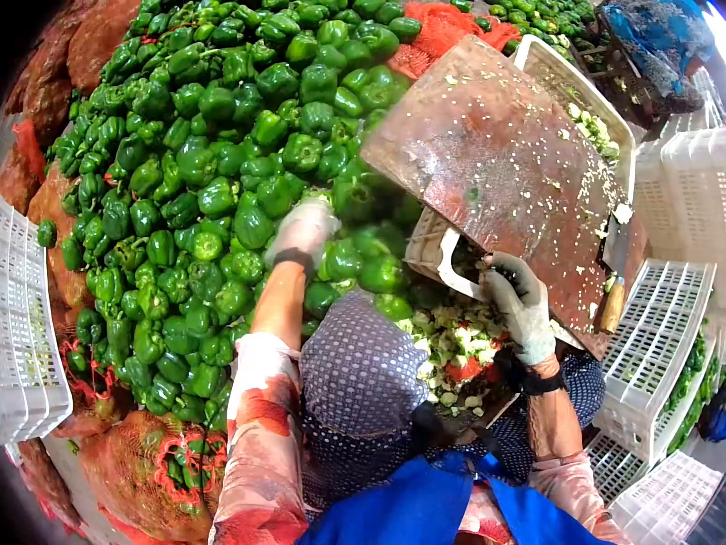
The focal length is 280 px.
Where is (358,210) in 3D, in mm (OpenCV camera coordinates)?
(-10, -113, 508)

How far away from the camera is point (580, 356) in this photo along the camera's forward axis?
40.5cm

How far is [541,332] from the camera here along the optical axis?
0.264 m

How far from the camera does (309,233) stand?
0.424m

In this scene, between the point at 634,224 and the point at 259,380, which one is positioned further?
the point at 634,224

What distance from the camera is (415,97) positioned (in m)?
0.292

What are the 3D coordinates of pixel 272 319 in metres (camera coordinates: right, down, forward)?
(-0.107, 0.055, 0.314)

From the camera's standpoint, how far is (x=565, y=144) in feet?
1.030

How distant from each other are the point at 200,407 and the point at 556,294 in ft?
2.525

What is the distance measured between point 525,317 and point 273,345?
27.9 cm

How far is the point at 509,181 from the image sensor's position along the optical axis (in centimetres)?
30.9

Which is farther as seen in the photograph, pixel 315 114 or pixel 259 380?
pixel 315 114

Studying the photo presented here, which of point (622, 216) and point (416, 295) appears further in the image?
point (416, 295)

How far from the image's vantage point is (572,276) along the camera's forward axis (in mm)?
330

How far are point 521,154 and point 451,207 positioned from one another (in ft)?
0.455

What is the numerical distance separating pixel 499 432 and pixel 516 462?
6.9 centimetres

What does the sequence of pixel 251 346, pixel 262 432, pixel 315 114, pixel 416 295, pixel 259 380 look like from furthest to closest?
pixel 416 295
pixel 315 114
pixel 251 346
pixel 259 380
pixel 262 432

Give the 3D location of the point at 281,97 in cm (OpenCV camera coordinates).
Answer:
(-17.2, -35.5, 47.1)

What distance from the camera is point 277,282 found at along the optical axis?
352 mm

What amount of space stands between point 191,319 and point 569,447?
2.214 feet

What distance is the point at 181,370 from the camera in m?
0.499

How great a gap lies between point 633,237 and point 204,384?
0.938 metres

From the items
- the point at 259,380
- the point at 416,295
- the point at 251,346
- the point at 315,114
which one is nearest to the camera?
the point at 259,380
